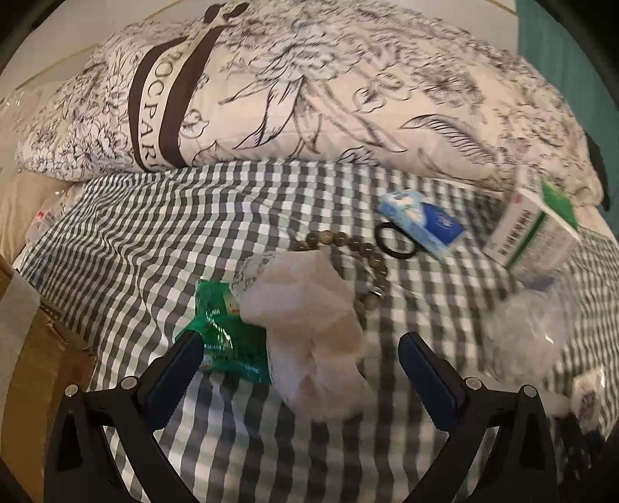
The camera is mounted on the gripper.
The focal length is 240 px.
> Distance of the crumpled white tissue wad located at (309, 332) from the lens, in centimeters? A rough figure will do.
11 cm
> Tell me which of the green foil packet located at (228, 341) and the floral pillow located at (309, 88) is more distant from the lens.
the floral pillow
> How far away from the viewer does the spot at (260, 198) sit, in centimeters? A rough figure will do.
23 cm
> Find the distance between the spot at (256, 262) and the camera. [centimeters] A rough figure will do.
14 cm
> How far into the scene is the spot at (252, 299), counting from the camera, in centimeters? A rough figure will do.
12 cm
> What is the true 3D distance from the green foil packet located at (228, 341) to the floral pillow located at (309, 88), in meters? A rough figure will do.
0.25 m
